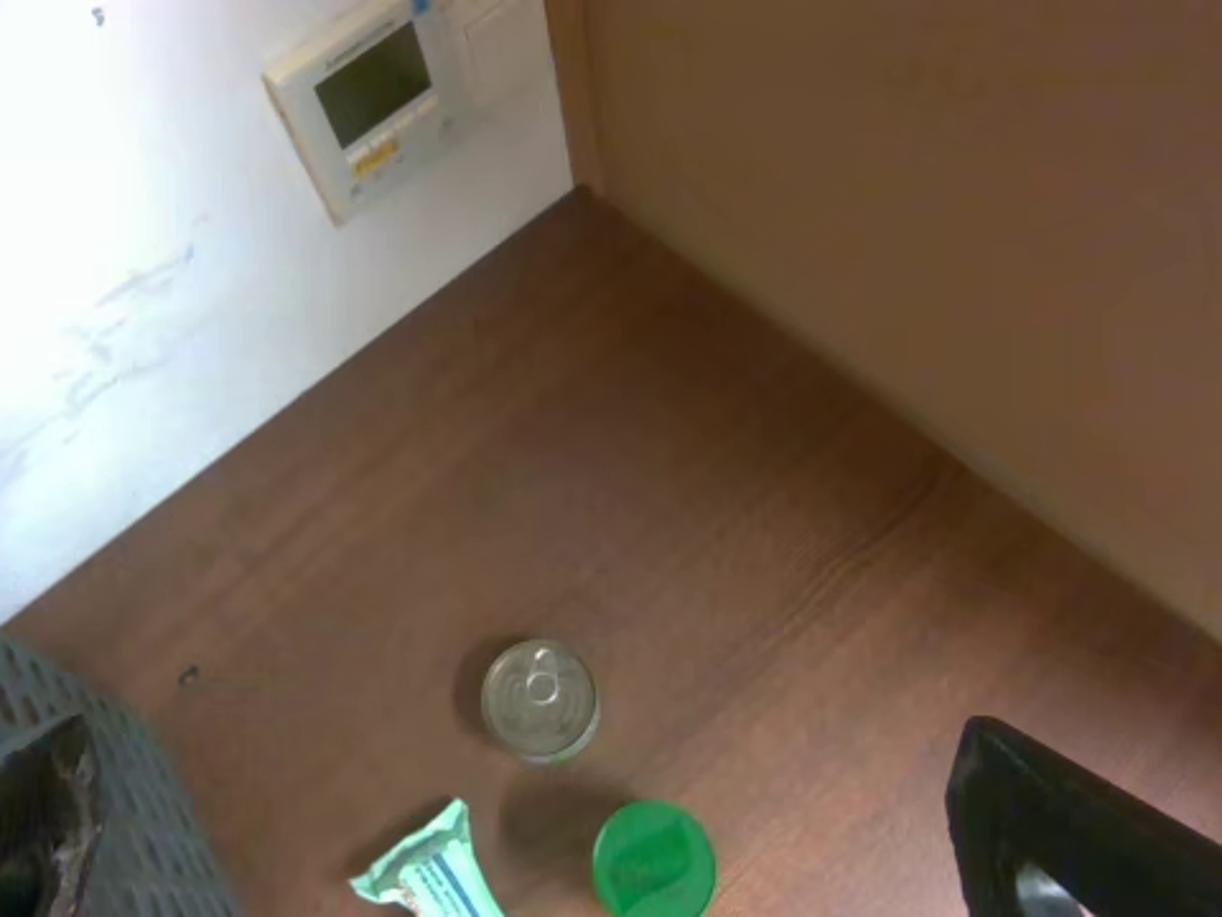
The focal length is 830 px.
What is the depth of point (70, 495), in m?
0.614
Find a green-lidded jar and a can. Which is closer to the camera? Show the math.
Green-lidded jar: pixel (655, 874), depth ≈ 43.1 cm
Can: pixel (543, 704), depth ≈ 53.1 cm
Compare the depths: 43.1 < 53.1
Closer: green-lidded jar
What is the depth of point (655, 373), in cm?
67.1
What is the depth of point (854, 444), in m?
0.618
